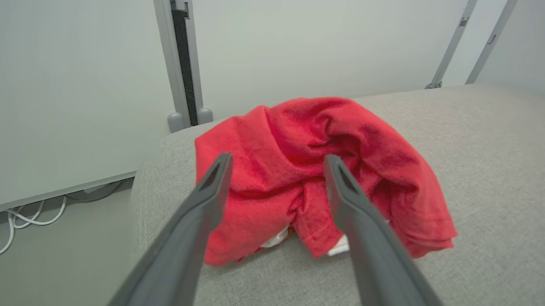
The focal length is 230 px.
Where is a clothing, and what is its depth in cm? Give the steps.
Position in the image: (310, 131)
Opposite edges: (321, 97), (328, 255)
Size in the image = √((328 − 321)² + (255 − 97)²) = 158 px
Physical size ≈ 11.6 cm
Depth = focal length × physical size / size in the image = 230 × 11.6 / 158 = 16.9 cm
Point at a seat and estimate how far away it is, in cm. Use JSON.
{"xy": [501, 179], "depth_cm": 28.9}
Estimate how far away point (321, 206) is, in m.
0.173
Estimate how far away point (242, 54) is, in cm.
60.6
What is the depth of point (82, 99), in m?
0.498
